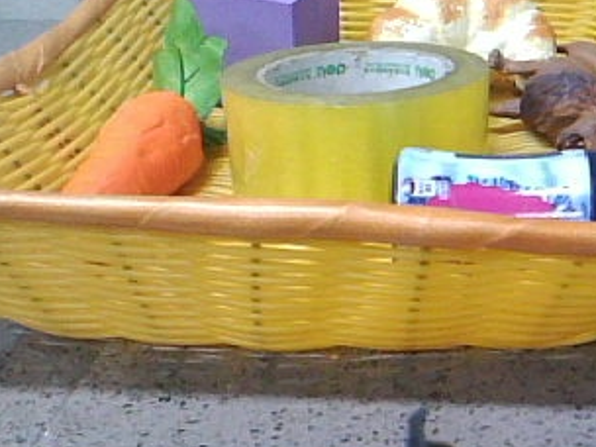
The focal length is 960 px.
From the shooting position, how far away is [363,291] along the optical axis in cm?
26.7

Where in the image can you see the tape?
(353, 116)

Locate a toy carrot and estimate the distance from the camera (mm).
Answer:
(140, 146), 387 mm

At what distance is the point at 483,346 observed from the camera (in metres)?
0.293

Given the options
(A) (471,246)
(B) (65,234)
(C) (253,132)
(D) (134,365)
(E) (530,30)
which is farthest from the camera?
(E) (530,30)

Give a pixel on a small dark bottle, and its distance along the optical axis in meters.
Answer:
[520, 181], 0.295 meters

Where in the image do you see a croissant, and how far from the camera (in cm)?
(461, 18), 49.0 cm

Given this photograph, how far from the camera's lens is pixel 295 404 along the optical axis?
0.925ft

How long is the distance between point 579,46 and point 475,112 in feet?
0.460

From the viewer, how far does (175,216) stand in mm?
253

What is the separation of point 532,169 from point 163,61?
22.3 cm

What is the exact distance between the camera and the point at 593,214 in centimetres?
28.5

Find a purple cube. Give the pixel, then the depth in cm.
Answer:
(263,6), 47.4 cm

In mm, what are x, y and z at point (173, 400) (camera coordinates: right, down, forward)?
(-37, 53, 289)

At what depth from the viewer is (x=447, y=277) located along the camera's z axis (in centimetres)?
25.9

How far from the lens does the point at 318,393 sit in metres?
0.287

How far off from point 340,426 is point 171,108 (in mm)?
191

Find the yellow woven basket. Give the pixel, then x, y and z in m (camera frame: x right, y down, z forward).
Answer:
(330, 275), at (0.009, 0.014, 0.262)

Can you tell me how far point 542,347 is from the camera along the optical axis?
11.47 inches

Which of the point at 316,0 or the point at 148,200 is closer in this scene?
the point at 148,200

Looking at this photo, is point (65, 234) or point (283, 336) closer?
point (65, 234)

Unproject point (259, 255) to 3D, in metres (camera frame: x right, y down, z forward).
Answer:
(-0.010, 0.009, 0.259)

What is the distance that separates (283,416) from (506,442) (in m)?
0.064
